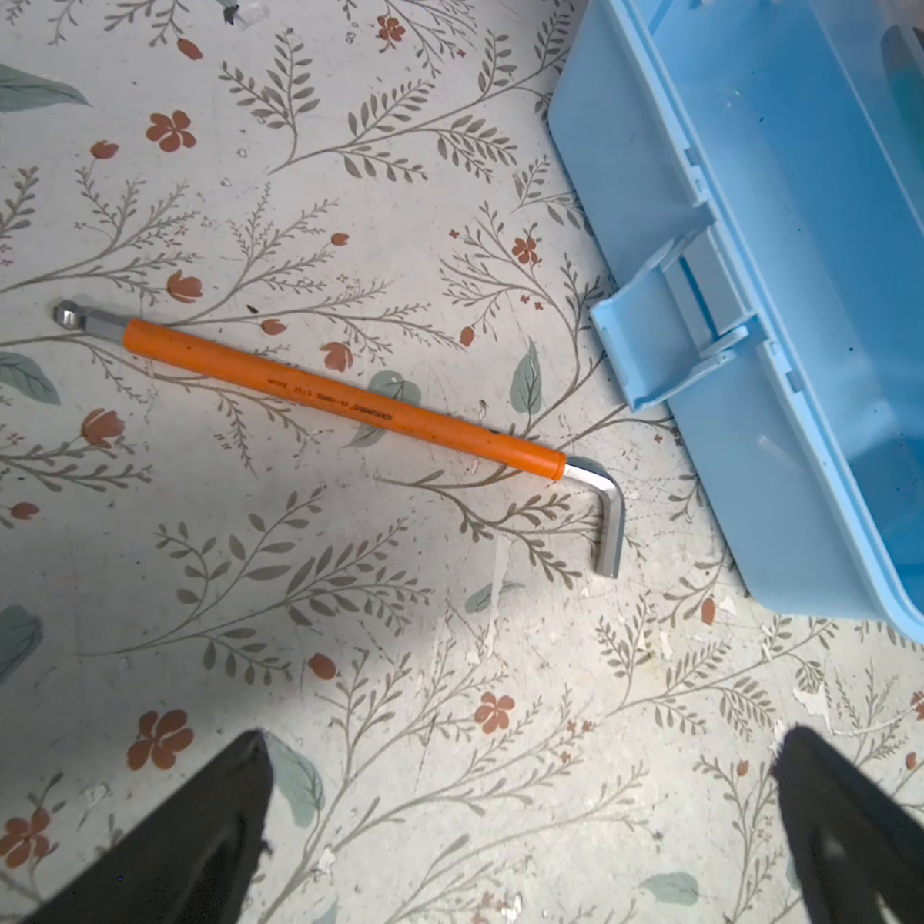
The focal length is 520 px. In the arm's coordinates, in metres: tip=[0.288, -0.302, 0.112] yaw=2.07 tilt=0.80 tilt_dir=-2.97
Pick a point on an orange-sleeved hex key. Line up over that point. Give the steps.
Orange-sleeved hex key: pixel (166, 344)
Where the gripper would land: (431, 693)
Gap right in the picture: about -0.094 m
Gap up in the picture: about 0.106 m
Picture right, in the arm's axes = (cos(yaw), sin(yaw)) = (cos(2.07), sin(2.07)) = (-0.479, 0.878)
Picture up, in the arm's axes = (-sin(yaw), cos(yaw)) = (-0.878, -0.479)
Move = gap right * picture right + gap up * picture up = -0.094 * (-0.479, 0.878) + 0.106 * (-0.878, -0.479) = (-0.048, -0.133) m
Target = tip + move = (0.288, -0.302) + (-0.048, -0.133) = (0.240, -0.435) m
Length of the move = sqrt((-0.048)^2 + (-0.133)^2) = 0.141 m
Lined up to begin with (within 0.02 m)? 0.141 >= 0.02, so no
